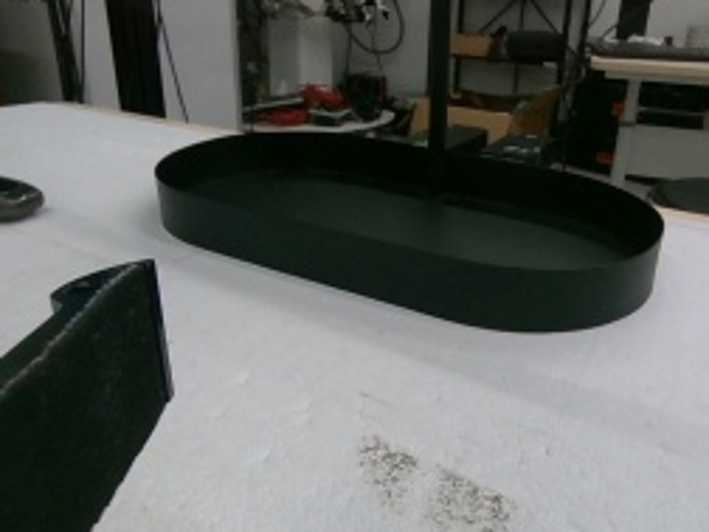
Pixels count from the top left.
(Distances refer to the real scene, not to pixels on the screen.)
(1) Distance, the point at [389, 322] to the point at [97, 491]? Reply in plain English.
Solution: Just about 0.20 meters.
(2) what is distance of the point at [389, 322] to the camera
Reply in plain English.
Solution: Roughly 0.26 meters from the viewpoint.
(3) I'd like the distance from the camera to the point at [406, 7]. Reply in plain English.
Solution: Roughly 3.42 meters from the viewpoint.
